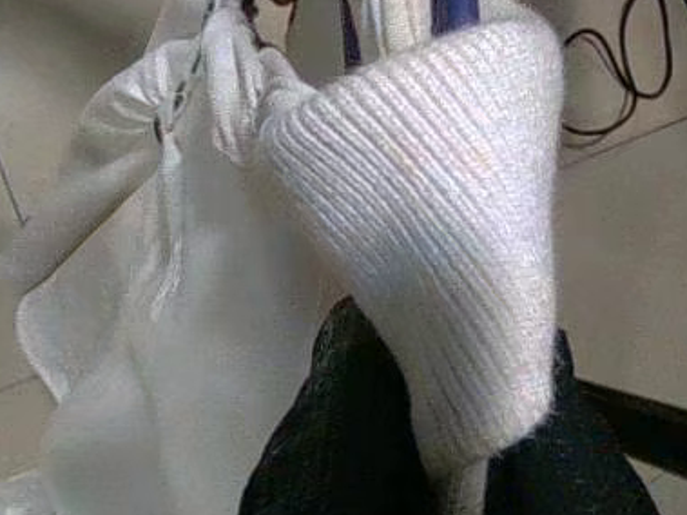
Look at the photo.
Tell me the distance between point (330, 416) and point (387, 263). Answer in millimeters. Roughly 14 millimeters.
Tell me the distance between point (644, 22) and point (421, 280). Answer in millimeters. Roughly 1205 millimeters.
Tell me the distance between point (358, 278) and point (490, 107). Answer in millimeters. Roughly 18 millimeters.
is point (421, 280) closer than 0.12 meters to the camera yep
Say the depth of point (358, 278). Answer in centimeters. 6.3 centimeters.
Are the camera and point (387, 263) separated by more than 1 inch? yep
